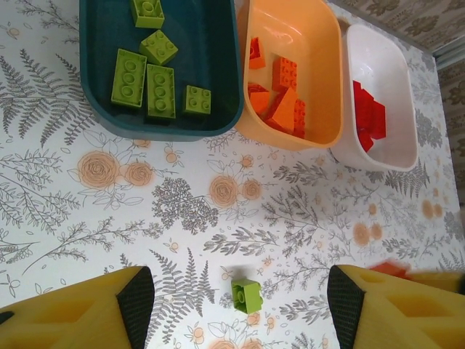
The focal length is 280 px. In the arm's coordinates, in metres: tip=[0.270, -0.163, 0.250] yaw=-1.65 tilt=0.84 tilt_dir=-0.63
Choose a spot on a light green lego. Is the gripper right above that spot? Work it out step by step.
Light green lego: at (147, 11)
Spot straight below the gripper: (125, 256)
Gap right in the image ≈ -0.002 m
Gap up in the image ≈ 0.276 m
Image right, in the arm's axes = (cos(yaw), sin(yaw)) = (cos(-1.65), sin(-1.65)) = (-0.079, -0.997)
Image up, in the arm's axes = (-sin(yaw), cos(yaw)) = (0.997, -0.079)
Move = gap right * image right + gap up * image up = -0.002 * (-0.079, -0.997) + 0.276 * (0.997, -0.079) = (0.275, -0.020) m
Goal = tip + move = (0.270, -0.163) + (0.275, -0.020) = (0.545, -0.183) m
Length of the move = sqrt(0.275^2 + (-0.020)^2) = 0.276 m
Lined up (within 0.02 m)? 0.276 >= 0.02, so no
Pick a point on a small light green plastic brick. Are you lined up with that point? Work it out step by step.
Small light green plastic brick: at (129, 70)
Spot straight below the gripper: (125, 256)
Gap right in the image ≈ -0.014 m
Gap up in the image ≈ 0.200 m
Image right, in the arm's axes = (cos(yaw), sin(yaw)) = (cos(-1.65), sin(-1.65)) = (-0.079, -0.997)
Image up, in the arm's axes = (-sin(yaw), cos(yaw)) = (0.997, -0.079)
Move = gap right * image right + gap up * image up = -0.014 * (-0.079, -0.997) + 0.200 * (0.997, -0.079) = (0.201, -0.002) m
Goal = tip + move = (0.270, -0.163) + (0.201, -0.002) = (0.471, -0.165) m
Length of the move = sqrt(0.201^2 + (-0.002)^2) = 0.201 m
Lined up (within 0.02 m)? 0.201 >= 0.02, so no
